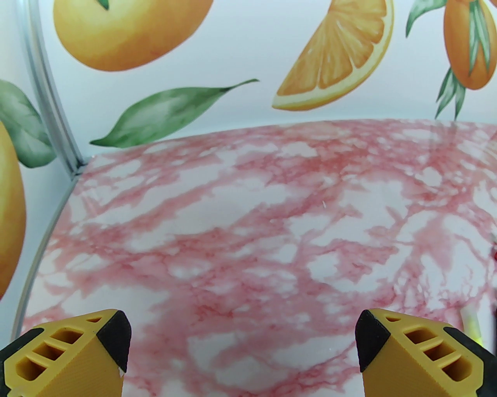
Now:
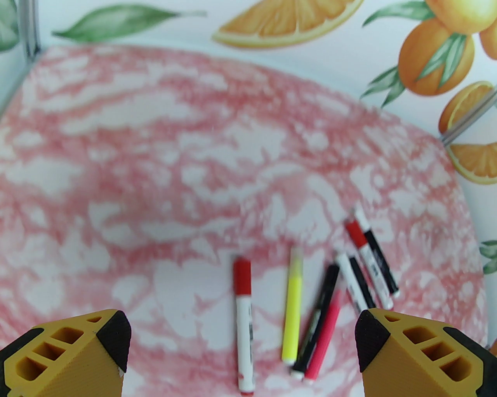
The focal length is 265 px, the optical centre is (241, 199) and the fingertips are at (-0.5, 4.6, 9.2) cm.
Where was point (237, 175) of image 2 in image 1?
[375, 249]
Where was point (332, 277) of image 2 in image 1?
out of view
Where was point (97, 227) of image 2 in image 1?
[207, 369]
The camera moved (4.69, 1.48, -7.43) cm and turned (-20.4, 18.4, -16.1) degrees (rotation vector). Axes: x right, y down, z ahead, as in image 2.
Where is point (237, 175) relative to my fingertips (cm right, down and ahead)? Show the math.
Match in image 1: (375, 249)
Lens distortion: too large to triangulate
Depth by eye ≈ 32.0 cm
Right of the camera = (x - centre x) * depth / focal length = (237 - 241) * 32.0 / 265 = -0.5 cm
Down from the camera = (y - centre y) * depth / focal length = (175 - 199) * 32.0 / 265 = -2.9 cm
Offset = (right, down, depth) - fingertips = (-0.5, -2.9, 32.0) - (-0.5, 4.6, 9.2) = (0.0, -7.5, 22.8) cm
Would closing now pinch that exact spot? no
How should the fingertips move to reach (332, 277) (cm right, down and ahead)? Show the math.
Match in image 1: out of view, so can't triangulate
Depth by eye ≈ 28.7 cm
Right of the camera ≈ 10.8 cm
Down from the camera ≈ 9.2 cm
Offset = (right, down, depth) - fingertips = (10.8, 9.2, 28.7) - (-0.5, 4.6, 9.2) = (11.3, 4.6, 19.5) cm
Would closing now pinch that exact spot? no
